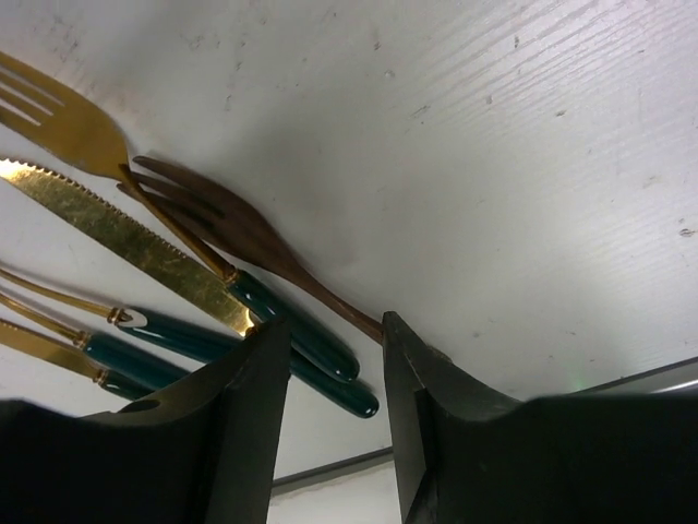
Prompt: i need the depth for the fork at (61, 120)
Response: 13.0 centimeters.

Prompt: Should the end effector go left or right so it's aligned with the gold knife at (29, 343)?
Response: Left.

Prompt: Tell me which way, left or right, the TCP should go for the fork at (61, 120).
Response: Left.

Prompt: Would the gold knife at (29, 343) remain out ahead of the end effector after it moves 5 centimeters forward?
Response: No.

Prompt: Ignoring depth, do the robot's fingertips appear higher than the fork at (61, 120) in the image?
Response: No.

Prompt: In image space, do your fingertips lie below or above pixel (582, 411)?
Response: Above.

